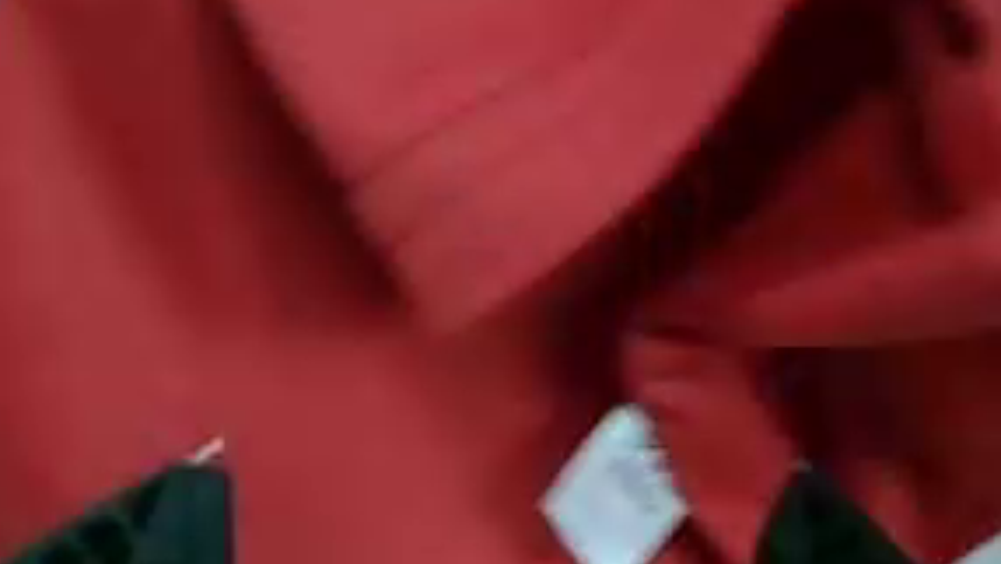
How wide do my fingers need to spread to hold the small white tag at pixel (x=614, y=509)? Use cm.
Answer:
1.7 cm
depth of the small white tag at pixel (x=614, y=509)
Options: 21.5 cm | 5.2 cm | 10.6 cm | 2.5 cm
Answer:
21.5 cm
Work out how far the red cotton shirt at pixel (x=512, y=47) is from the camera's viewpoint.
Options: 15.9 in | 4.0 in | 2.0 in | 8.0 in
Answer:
8.0 in
